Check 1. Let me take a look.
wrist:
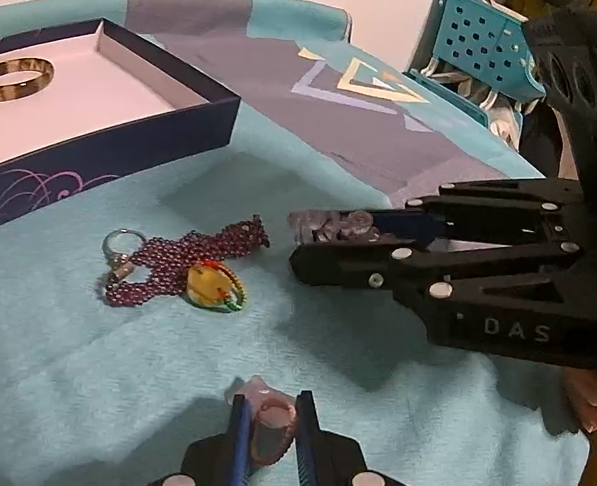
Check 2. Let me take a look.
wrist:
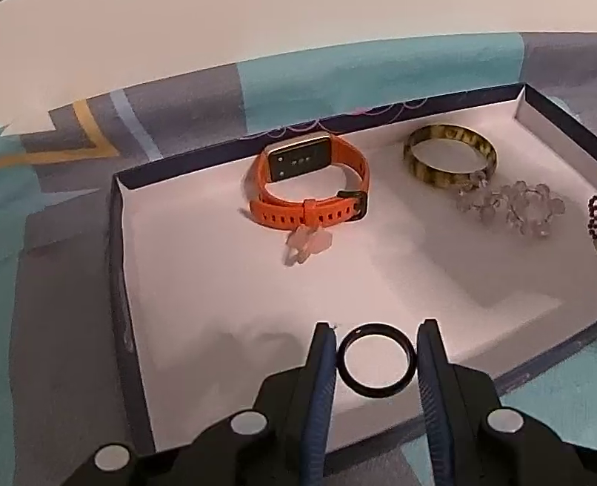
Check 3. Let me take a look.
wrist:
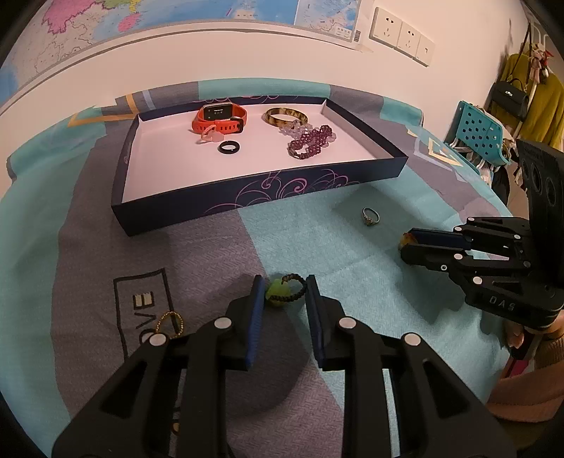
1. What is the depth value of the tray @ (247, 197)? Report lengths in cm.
16.2 centimetres
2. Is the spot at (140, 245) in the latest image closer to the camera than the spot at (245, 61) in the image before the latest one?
Yes
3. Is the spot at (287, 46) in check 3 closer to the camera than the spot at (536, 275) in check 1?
No
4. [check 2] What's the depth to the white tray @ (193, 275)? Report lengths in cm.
23.1 centimetres
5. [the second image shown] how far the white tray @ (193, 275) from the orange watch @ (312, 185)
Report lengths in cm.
9.1 centimetres
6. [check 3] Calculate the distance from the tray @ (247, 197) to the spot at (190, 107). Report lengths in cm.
18.5 centimetres
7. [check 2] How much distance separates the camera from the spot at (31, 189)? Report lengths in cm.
30.8 centimetres
